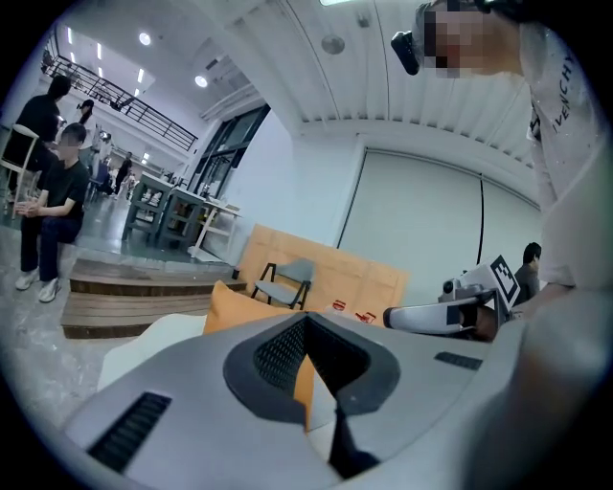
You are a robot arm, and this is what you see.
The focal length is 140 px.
Operator: camera distance: the point at column 236, row 124 less than the cushion at column 230, row 303?
A) No B) Yes
Robot: A
Operator: Estimate, in the real 3D scene, the distance from the point at column 332, row 179 to the cushion at column 230, row 303.
A) 10.8 ft B) 5.9 ft
Robot: B
Operator: Please tell me the depth of the point at column 363, row 155 as seen from the camera.
A) 5.9 ft B) 2.7 ft
Robot: A
